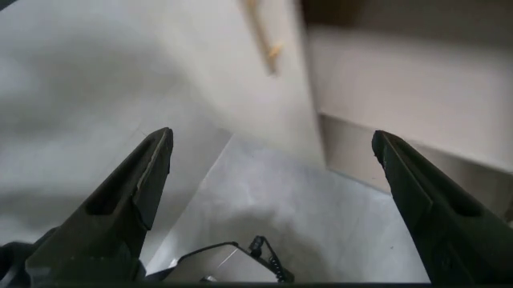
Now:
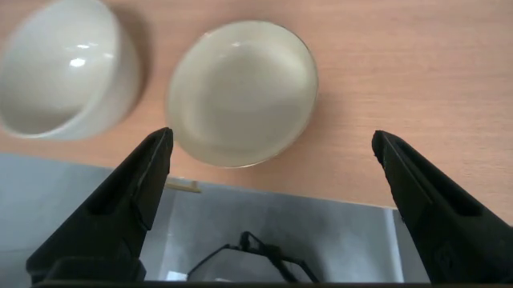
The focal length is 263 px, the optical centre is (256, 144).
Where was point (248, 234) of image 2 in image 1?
[262, 240]
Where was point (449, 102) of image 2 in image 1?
out of view
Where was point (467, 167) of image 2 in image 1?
out of view
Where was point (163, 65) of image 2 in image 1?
out of view
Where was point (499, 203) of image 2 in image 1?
out of view
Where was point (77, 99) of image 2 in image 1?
out of view
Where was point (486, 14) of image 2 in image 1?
out of view
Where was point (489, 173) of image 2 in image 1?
out of view
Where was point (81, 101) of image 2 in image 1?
out of view
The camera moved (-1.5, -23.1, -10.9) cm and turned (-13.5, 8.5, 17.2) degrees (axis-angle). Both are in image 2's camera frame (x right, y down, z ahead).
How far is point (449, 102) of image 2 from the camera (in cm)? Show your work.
Match in image 1: out of view, so can't triangulate
Depth by eye ≈ 22.3 cm
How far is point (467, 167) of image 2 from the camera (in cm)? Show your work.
Match in image 1: out of view, so can't triangulate
Depth by eye ≈ 20.9 cm
